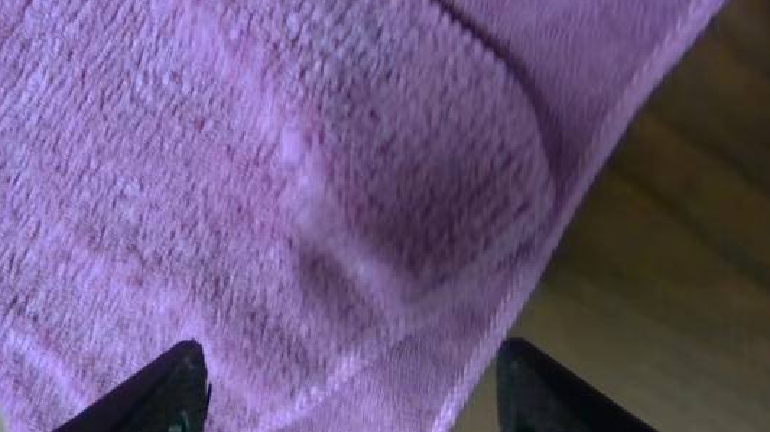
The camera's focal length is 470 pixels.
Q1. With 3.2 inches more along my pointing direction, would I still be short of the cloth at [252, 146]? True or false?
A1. False.

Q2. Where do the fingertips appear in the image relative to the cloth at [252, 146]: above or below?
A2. Below.

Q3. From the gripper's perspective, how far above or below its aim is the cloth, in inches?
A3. up: 1.4

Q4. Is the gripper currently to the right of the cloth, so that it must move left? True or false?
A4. True.

